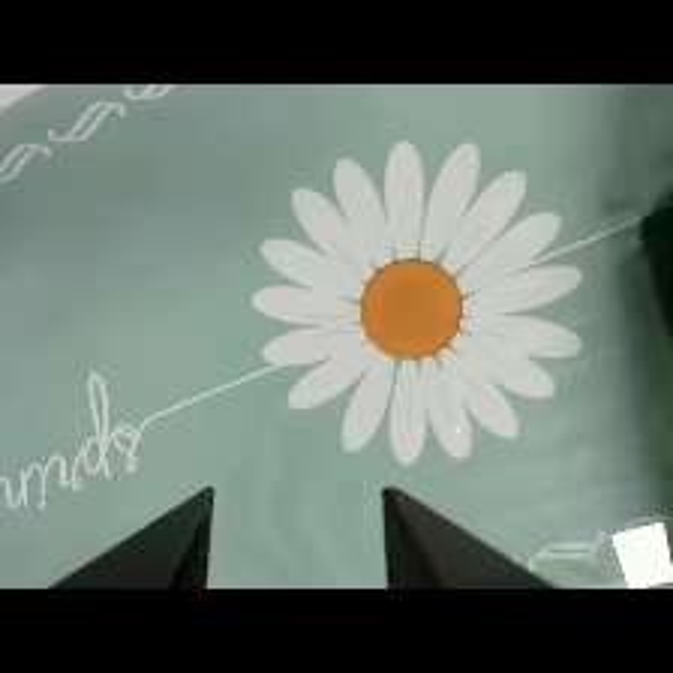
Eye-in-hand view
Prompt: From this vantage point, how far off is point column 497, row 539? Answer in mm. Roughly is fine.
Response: 283

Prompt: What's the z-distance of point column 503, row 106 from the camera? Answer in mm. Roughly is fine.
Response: 247

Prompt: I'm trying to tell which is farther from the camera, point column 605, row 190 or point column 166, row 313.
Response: point column 166, row 313

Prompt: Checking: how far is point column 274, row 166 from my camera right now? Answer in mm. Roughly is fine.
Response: 265

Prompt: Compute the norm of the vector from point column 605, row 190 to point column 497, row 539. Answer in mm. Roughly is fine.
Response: 141

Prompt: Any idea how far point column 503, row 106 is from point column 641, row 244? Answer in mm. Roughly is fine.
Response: 70

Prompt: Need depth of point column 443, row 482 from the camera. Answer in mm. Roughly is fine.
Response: 282

